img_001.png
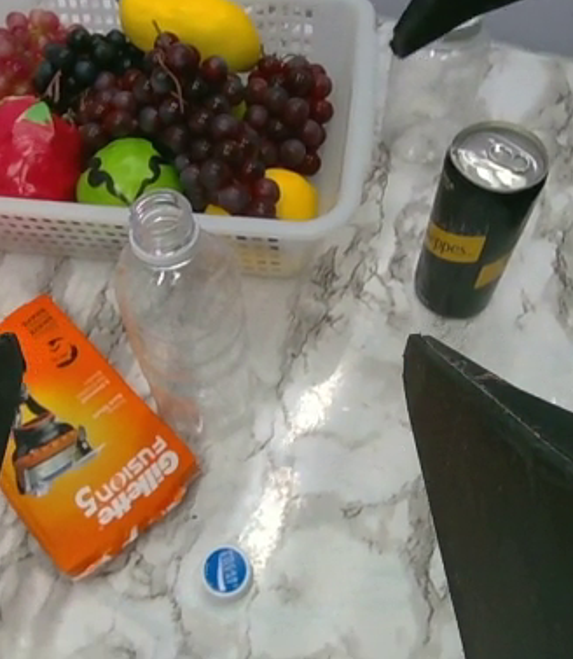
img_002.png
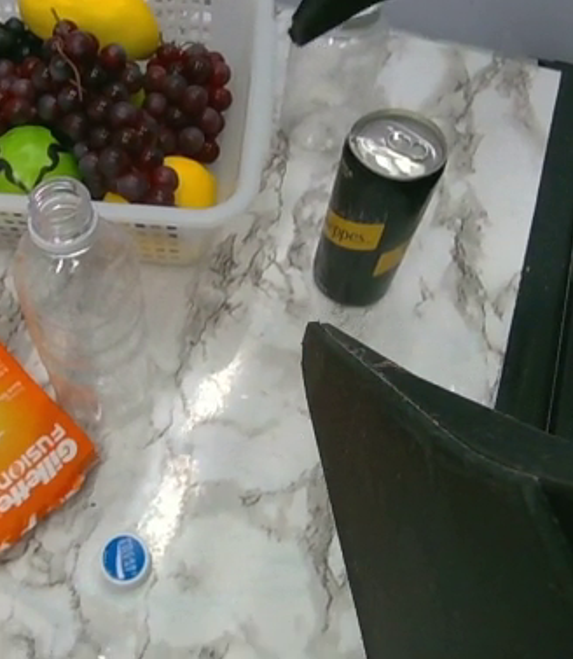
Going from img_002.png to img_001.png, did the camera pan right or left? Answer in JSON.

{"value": "left"}

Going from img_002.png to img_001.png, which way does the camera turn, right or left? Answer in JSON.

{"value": "left"}

